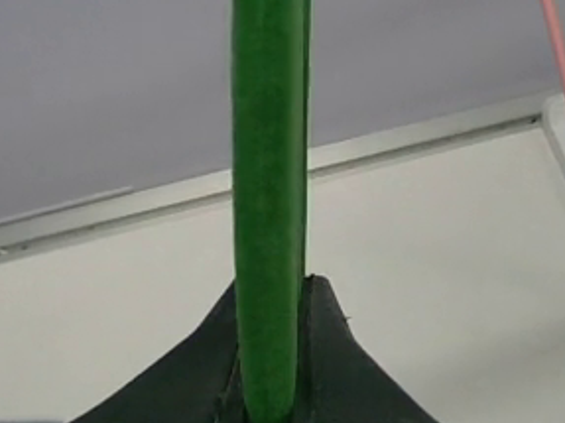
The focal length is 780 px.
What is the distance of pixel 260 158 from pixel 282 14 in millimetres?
14

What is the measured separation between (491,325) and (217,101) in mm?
271

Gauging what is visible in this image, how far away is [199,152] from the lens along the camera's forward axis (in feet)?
2.15

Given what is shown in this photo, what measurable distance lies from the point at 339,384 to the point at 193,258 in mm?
555

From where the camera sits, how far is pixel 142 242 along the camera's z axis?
652 millimetres

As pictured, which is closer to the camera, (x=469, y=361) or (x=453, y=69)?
(x=469, y=361)

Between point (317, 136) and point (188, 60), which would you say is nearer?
point (188, 60)

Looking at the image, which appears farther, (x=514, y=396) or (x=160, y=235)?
(x=160, y=235)

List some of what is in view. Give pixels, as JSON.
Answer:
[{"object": "green hanger", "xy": [270, 115]}]

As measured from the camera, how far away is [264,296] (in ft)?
0.28

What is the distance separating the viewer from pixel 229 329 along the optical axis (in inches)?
4.35

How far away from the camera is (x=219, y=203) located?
2.178 feet

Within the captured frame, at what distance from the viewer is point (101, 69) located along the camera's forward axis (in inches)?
21.35

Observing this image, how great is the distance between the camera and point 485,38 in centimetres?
60.2

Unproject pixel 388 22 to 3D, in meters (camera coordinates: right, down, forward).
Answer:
(0.078, -0.138, 0.562)

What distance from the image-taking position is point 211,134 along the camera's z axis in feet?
2.09

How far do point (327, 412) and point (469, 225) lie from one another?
0.56 meters

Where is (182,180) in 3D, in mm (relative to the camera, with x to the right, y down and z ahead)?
(-87, -28, 680)
